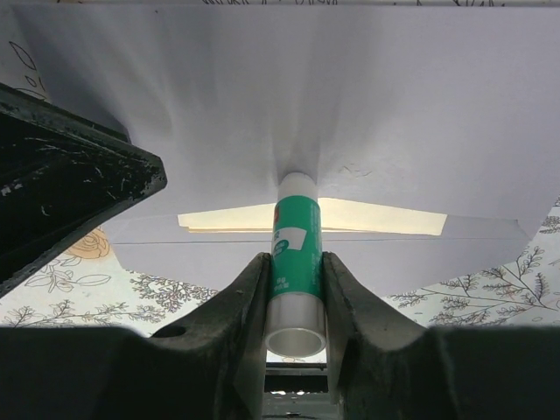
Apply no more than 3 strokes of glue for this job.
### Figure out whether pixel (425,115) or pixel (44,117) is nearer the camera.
pixel (44,117)

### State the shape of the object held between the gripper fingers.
A cylindrical tube

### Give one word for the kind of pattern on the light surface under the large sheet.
Floral

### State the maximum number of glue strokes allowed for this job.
The maximum is 3 strokes.

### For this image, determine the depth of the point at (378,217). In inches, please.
7.3

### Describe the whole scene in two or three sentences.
Dark gripper fingers hold a green and white glue stick over a large pale grey-purple sheet that looks like paper. A cream-coloured strip lies across the sheet, and a light surface with a plant pattern shows around its edges. A black object with a scuffed edge juts in from the left.

